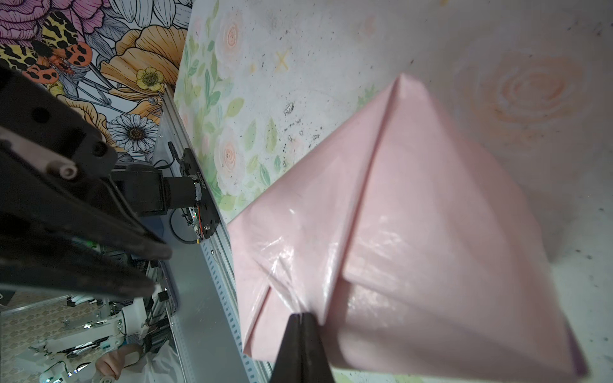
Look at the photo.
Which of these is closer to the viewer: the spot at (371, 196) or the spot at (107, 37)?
Should be the spot at (371, 196).
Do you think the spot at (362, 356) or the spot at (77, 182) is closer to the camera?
I'd say the spot at (362, 356).
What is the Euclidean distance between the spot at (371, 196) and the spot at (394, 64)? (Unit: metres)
About 0.174 metres apart.
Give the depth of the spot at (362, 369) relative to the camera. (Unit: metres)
It's about 0.076 metres away.
